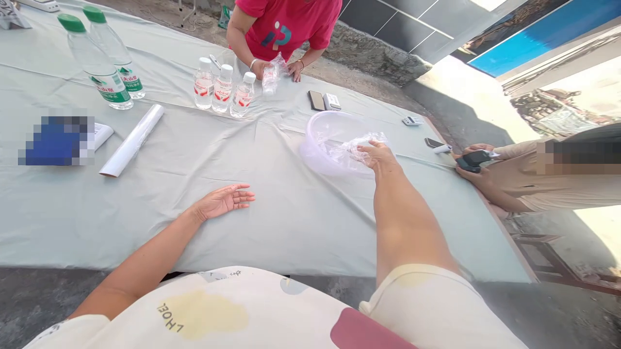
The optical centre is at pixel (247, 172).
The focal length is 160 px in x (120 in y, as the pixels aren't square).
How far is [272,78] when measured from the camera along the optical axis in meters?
0.622

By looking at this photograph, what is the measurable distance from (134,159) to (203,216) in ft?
0.847

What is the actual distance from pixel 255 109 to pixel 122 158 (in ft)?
1.669

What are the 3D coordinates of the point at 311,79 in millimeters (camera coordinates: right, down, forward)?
(369, -709, 895)

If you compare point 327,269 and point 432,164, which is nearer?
point 327,269

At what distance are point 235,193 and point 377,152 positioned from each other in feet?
1.349

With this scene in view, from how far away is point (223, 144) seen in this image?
1.626 feet

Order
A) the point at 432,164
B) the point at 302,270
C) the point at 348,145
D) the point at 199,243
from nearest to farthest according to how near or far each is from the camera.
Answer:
the point at 199,243 < the point at 302,270 < the point at 348,145 < the point at 432,164

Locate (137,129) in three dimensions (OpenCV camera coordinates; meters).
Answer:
(-0.294, -0.155, 0.419)

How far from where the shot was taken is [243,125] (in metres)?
0.554

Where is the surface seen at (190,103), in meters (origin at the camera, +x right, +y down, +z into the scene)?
(-0.200, -0.324, 0.553)

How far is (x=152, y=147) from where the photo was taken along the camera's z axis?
0.429 m

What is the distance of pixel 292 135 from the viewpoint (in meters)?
0.618

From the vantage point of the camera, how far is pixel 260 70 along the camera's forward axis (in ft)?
2.132

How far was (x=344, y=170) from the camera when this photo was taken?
1.866 ft

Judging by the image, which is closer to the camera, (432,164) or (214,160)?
(214,160)

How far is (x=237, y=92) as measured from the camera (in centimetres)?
47.5

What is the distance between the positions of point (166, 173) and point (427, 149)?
4.548ft

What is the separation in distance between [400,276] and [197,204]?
1.167 feet

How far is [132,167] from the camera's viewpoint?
0.391m

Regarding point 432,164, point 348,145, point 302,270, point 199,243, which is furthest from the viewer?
point 432,164

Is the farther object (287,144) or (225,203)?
(287,144)

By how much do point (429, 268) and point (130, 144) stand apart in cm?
60.1
